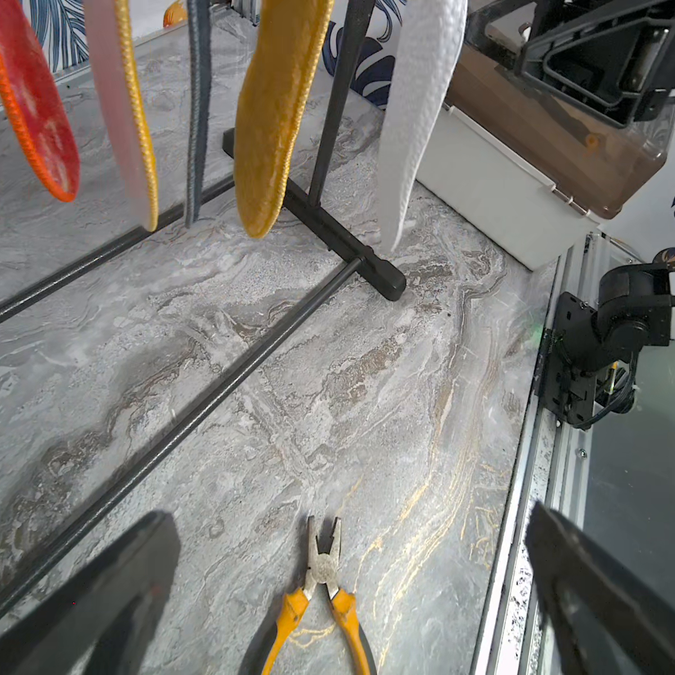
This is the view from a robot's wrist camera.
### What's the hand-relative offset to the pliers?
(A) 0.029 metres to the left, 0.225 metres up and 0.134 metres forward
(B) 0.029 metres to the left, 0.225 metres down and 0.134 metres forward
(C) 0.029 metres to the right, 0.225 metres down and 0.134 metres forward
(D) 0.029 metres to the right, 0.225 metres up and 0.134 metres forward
B

